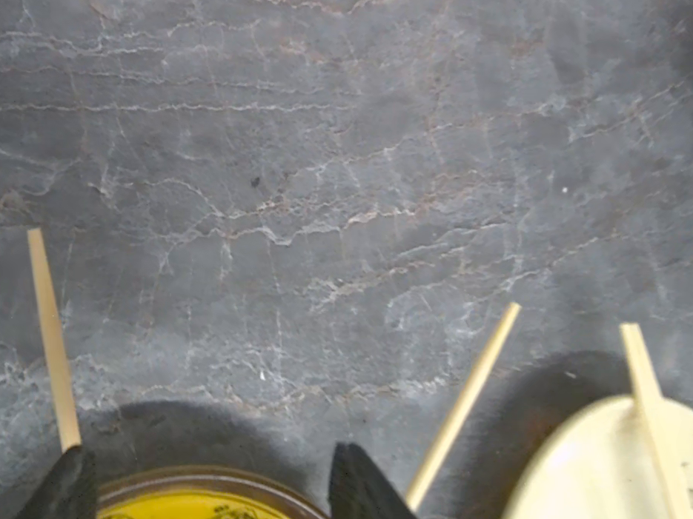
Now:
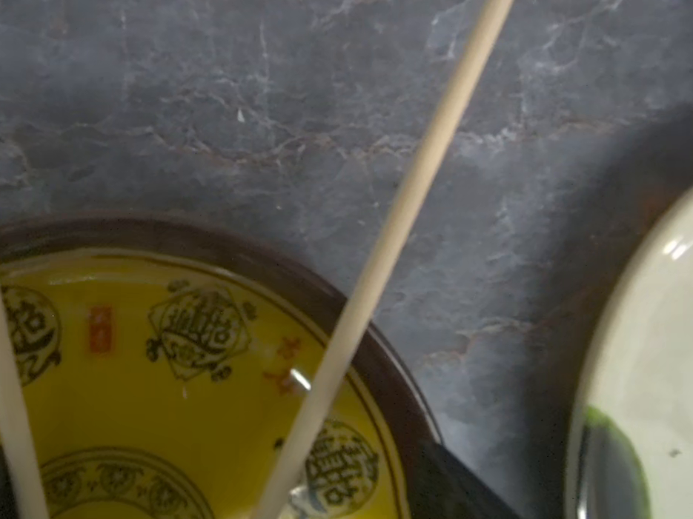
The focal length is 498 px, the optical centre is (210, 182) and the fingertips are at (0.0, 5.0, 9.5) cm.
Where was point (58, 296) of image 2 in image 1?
[141, 517]
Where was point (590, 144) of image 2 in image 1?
[494, 385]
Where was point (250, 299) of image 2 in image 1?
[267, 517]
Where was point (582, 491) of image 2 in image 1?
out of view
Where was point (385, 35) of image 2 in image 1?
[358, 316]
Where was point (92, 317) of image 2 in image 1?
out of view
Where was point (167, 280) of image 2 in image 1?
[213, 504]
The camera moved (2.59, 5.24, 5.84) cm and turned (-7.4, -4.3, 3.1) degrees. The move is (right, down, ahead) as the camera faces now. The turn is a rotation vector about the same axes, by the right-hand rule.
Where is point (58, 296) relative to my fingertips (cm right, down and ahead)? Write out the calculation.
In image 1: (141, 517)
Lens distortion: small
Corrected for the turn = (141, 517) rotated by (7.4, 4.3, -3.1) degrees = (198, 431)
Disparity in x = 198 - 58 = 140 px
Pixels from centre = 198 - 210 = -12 px
Depth = (focal length · move right - pixels from centre · move ahead) / disparity = (498 · 2.59 - (-12) · 5.84) / 140 = (1289.82 - (-70.08)) / 140 = 1359.9 / 140 = 9.7 cm
Right of the camera = (x - centre x) · depth / focal length = (58 - 210) · 9.7 / 498 = -3.0 cm
Down from the camera = (y - centre y) · depth / focal length = (296 - 182) · 9.7 / 498 = 2.2 cm
From the fingertips = (right, down, depth) - fingertips = (-3.0, 2.2, 9.7) - (0.0, 5.0, 9.5) = (-3.0, -2.8, 0.2) cm
Between the fingers? no
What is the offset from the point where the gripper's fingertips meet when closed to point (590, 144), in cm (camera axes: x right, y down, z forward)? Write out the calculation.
In image 1: (494, 385)
Lens distortion: small, but non-square pixels can throw off triangulation
Estimated depth ≈ 13.3 cm
Right of the camera = (x - centre x) · depth / focal length = (590 - 210) · 13.3 / 498 = 10.1 cm
Down from the camera = (y - centre y) · depth / focal length = (144 - 182) · 13.3 / 498 = -1.0 cm
From the fingertips = (right, down, depth) - fingertips = (10.1, -1.0, 13.3) - (0.0, 5.0, 9.5) = (10.1, -6.0, 3.8) cm
Between the fingers? no
